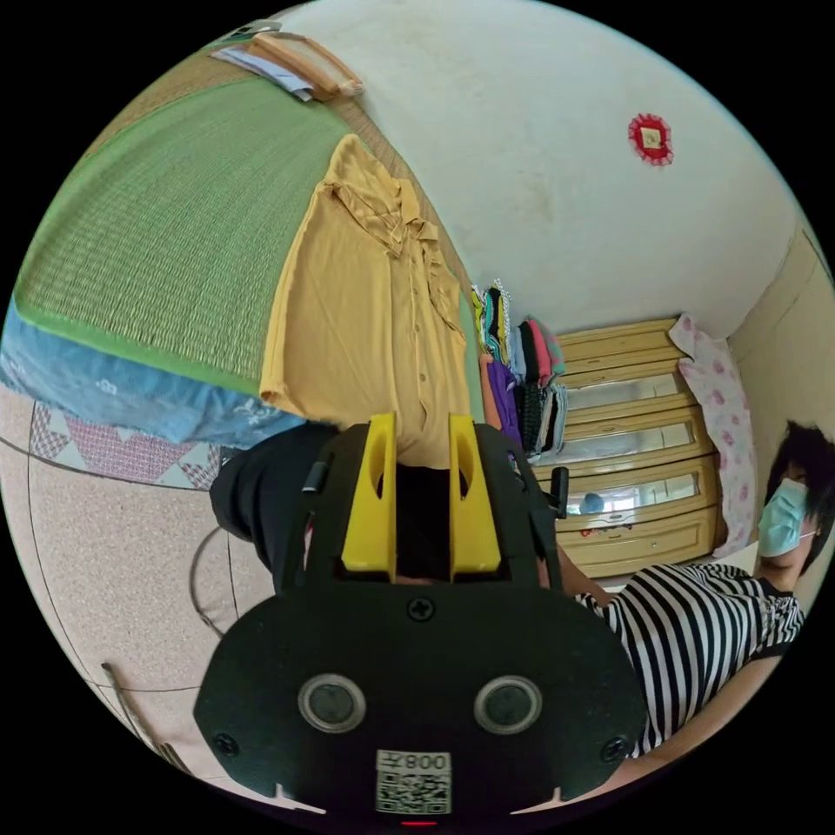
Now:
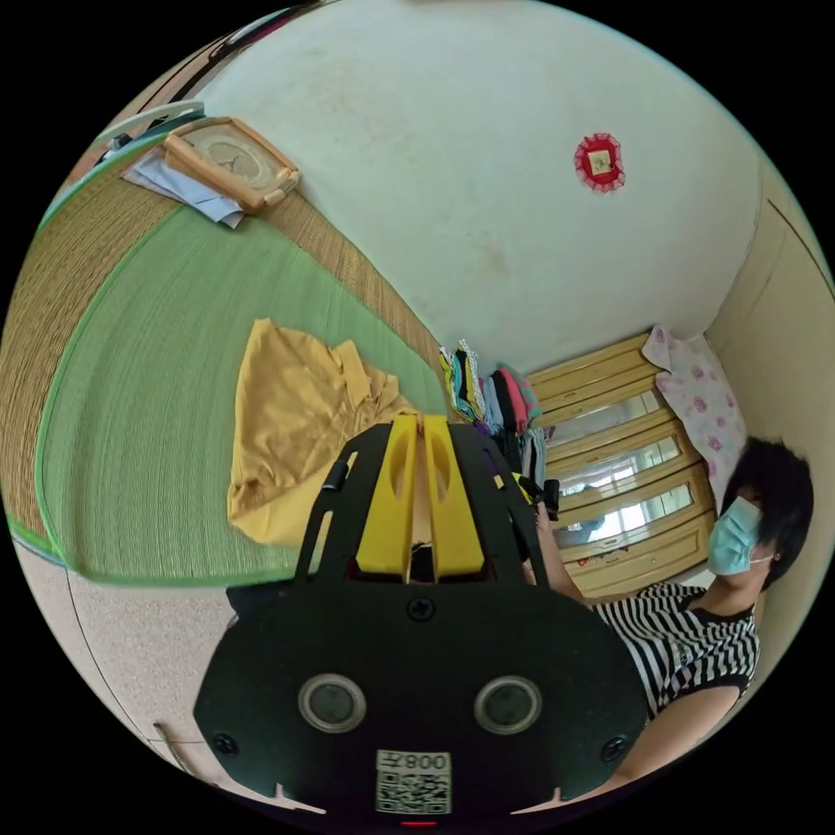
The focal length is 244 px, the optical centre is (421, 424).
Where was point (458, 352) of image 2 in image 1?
[492, 290]
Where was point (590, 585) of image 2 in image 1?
[589, 559]
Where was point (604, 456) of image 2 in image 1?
[621, 428]
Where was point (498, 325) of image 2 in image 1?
[533, 273]
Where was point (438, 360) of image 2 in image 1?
[470, 296]
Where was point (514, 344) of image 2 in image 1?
[545, 298]
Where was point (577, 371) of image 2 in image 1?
[603, 341]
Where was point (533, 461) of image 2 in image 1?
[553, 415]
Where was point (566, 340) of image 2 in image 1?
[597, 305]
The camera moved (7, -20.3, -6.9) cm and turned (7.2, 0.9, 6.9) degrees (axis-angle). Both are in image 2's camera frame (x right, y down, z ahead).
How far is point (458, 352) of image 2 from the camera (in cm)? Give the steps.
Match in image 1: (492, 290)
Lens distortion: too large to triangulate
Estimated depth ≈ 128.1 cm
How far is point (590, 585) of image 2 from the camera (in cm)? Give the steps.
Match in image 1: (589, 559)
Lens distortion: too large to triangulate
Estimated depth ≈ 130.9 cm
